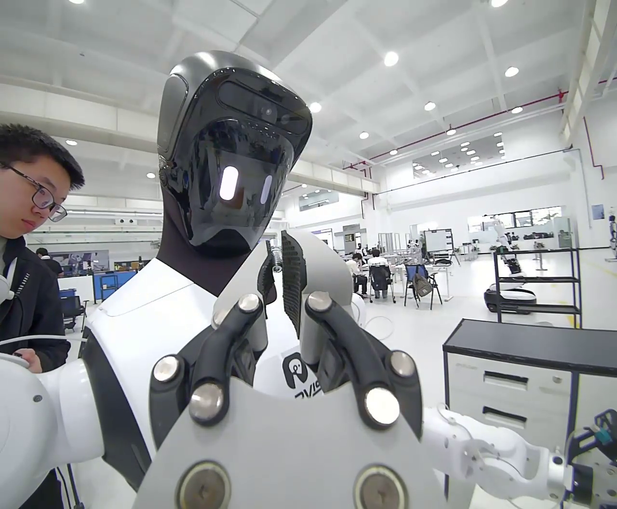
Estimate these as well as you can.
The point at (187, 19) — depth? [feet] Format: JSON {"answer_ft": 10}
Can you tell if the point at (453, 156) is closer to the camera than the point at (519, 220)? Format: JSON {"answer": false}
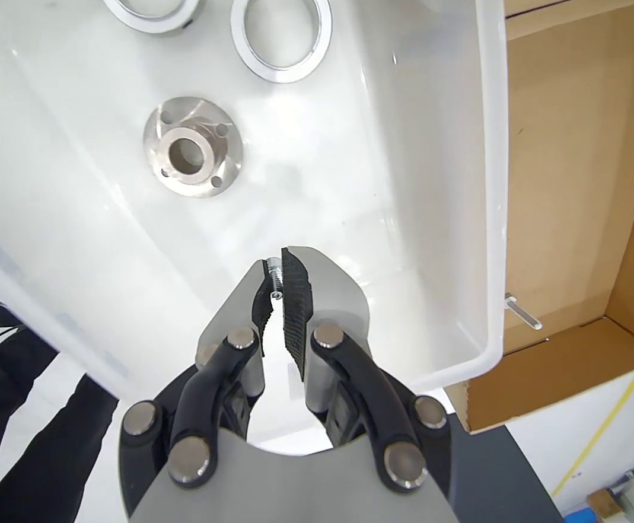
Can you tell if the point at (509, 345) is closer to the camera than the point at (102, 180)? Format: JSON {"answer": false}
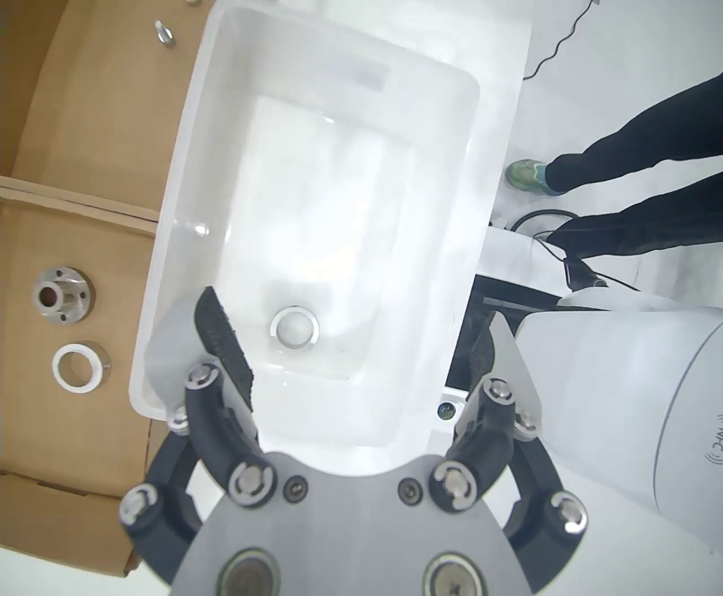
Can you tell if the point at (396, 189) is closer to the camera than the point at (597, 218)? Format: JSON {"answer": true}
